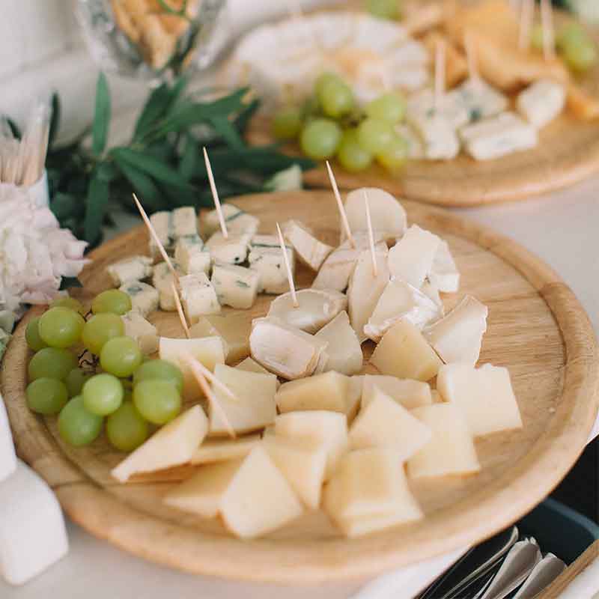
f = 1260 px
Question: What's the distance between the blue cheese chunk seen at (198, 296) and the blue veined cheese seen at (498, 137)? A rough figure will do. Spell it out.
Answer: Two hundred ninety millimetres

Question: Find the depth of the blue veined cheese seen at (498, 137). A rough figure will do. Spell it out.
Answer: Nine hundred twenty-seven millimetres

Question: What's the distance from my viewpoint to the wooden toothpick seen at (215, 195)? A rough figure will do. Spell it out.
Answer: Seven hundred sixty-nine millimetres

